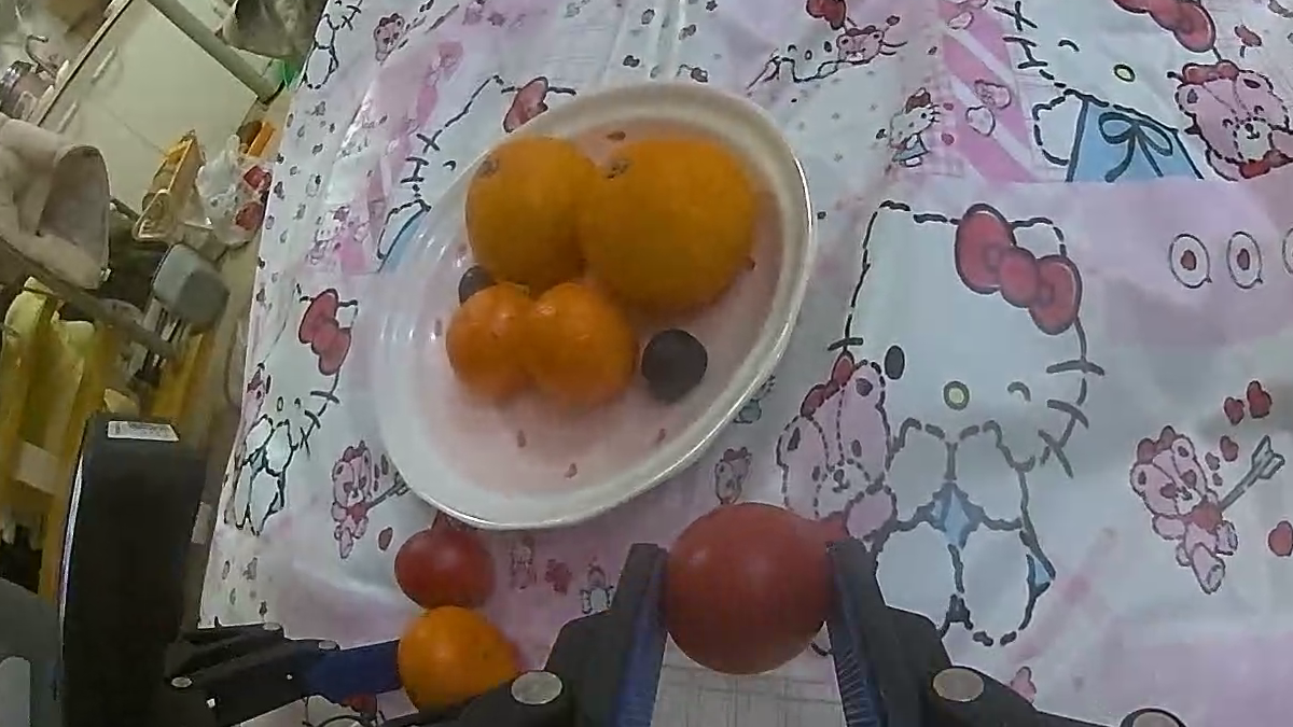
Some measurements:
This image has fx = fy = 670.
Input: Would the lens need a shorter focus distance for the small orange at (453, 653) than for the oval red tomato at (747, 574)?
Output: no
Input: In which direction, rightward or leftward from the camera, would a sideways sweep of the larger-looking orange at (668, 210) bring it into contact with the small orange at (453, 653)?
Output: leftward
Input: Would the oval red tomato at (747, 574) lead if the small orange at (453, 653) and the oval red tomato at (747, 574) got reeled in toward the camera together?
Output: yes
Input: Would shifting the small orange at (453, 653) a little to the right in the picture bring it closer to the oval red tomato at (747, 574) there?
Output: yes
Input: A graduated filter darkens the photo progressively toward its bottom edge. Which of the larger-looking orange at (668, 210) or the small orange at (453, 653) gets darkened more?
Output: the small orange
